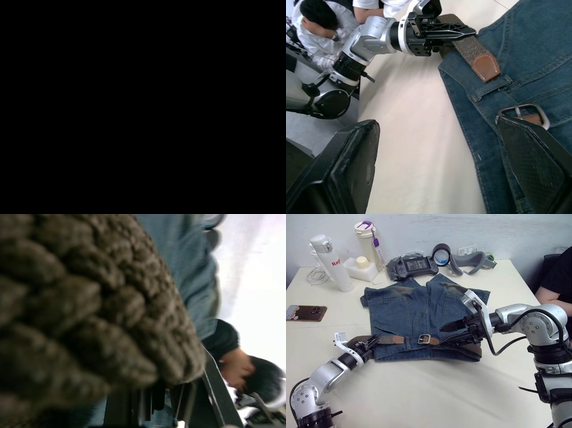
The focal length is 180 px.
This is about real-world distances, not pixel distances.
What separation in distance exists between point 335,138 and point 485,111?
0.184 m

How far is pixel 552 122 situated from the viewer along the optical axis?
170 mm

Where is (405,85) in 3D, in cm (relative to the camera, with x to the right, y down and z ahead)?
(-5.1, -4.3, 38.4)

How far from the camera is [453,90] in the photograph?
0.268 metres

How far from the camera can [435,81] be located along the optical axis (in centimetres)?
33.5

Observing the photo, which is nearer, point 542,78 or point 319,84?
point 542,78

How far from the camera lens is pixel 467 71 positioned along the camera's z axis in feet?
0.873

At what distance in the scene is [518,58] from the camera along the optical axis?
0.236m

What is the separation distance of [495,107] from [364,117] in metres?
0.317

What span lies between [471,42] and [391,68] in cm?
26.1

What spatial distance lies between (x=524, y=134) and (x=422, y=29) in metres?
0.241

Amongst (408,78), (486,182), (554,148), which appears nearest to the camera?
(554,148)

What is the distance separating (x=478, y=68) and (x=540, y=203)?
7.77 inches

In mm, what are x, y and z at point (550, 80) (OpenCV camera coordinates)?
(140, -28, 198)

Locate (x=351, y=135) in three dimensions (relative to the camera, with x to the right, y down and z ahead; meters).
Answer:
(-0.031, 0.012, 0.070)

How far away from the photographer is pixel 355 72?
35.9cm

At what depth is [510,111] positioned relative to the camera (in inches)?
7.72

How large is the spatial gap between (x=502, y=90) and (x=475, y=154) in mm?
89

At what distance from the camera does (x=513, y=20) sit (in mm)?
272

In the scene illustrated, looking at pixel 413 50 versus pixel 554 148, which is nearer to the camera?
pixel 554 148

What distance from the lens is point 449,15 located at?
0.314 m

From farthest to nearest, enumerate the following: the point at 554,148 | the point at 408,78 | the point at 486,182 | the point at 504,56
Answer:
the point at 408,78, the point at 504,56, the point at 486,182, the point at 554,148

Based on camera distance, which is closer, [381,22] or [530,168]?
[530,168]
